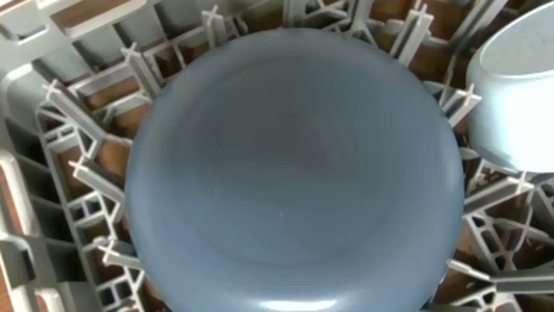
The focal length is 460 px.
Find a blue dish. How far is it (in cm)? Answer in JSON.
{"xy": [295, 196], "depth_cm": 22.5}
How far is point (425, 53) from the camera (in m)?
0.328
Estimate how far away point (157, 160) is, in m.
0.245
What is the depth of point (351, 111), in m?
0.230
